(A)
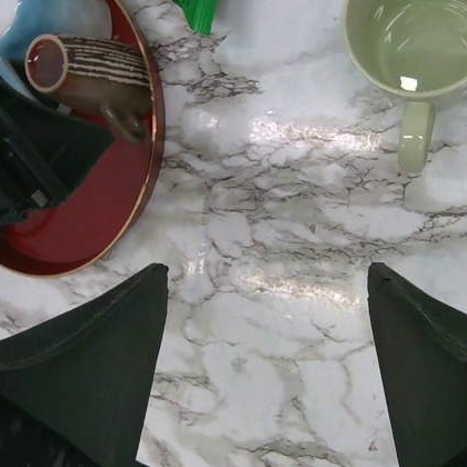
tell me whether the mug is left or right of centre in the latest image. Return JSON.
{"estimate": "right"}
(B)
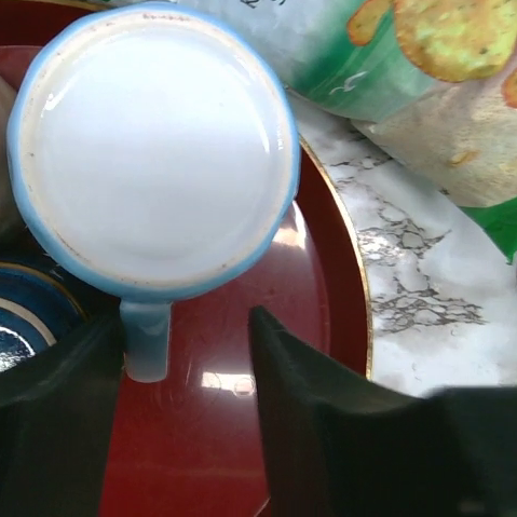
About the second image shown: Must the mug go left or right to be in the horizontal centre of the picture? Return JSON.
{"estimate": "right"}
